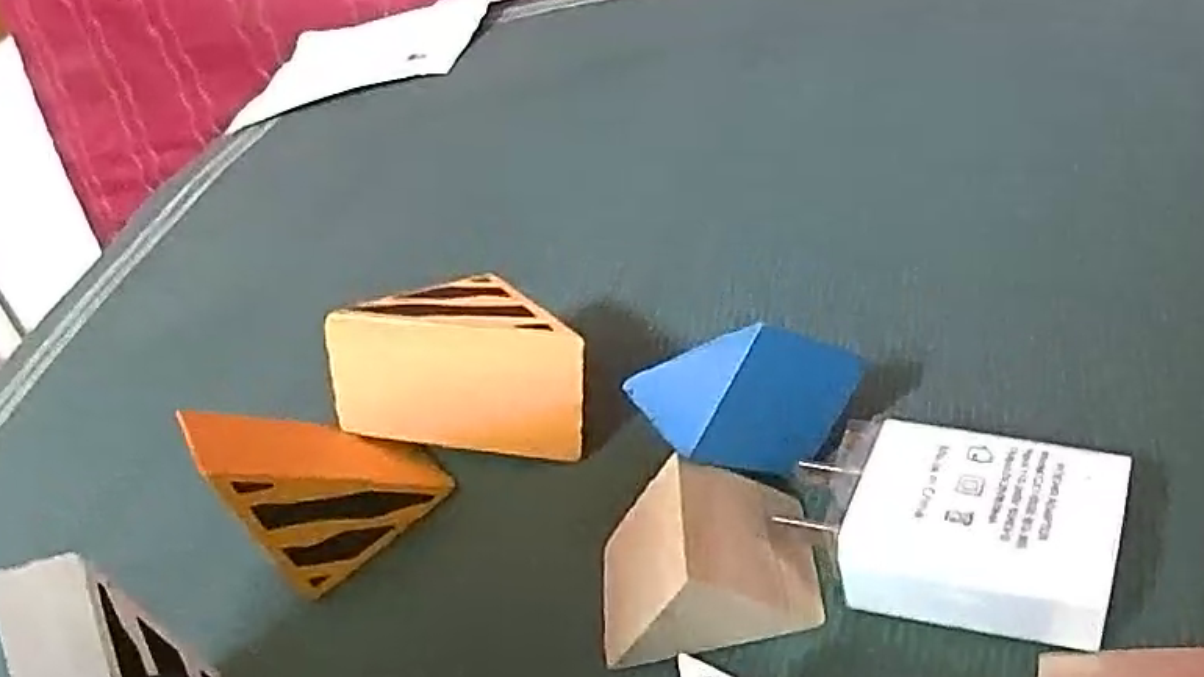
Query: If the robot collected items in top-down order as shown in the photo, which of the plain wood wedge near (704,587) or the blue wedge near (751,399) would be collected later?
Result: the plain wood wedge
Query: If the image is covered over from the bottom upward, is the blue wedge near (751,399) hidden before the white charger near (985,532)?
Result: no
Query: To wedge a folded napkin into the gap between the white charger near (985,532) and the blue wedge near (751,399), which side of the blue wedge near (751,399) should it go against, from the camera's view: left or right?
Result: right
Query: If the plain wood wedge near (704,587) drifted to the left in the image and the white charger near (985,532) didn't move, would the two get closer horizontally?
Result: no
